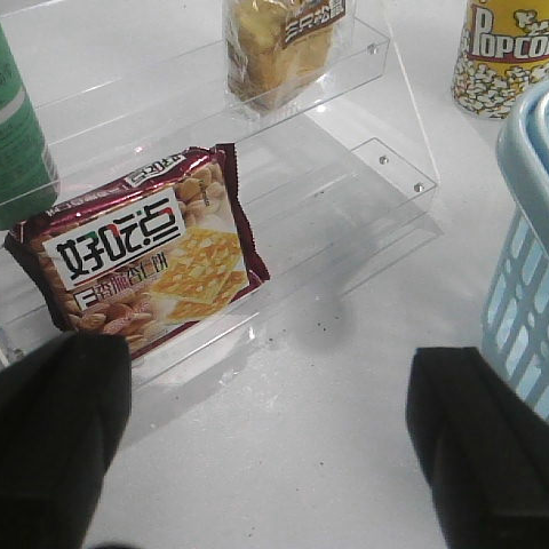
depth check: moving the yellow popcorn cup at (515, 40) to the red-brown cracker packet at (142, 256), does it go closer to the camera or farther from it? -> closer
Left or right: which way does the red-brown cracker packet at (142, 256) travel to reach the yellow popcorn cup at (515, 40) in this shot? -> right
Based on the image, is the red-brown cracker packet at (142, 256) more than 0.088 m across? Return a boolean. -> True
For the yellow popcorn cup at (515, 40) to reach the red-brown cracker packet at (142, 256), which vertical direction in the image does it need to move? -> down
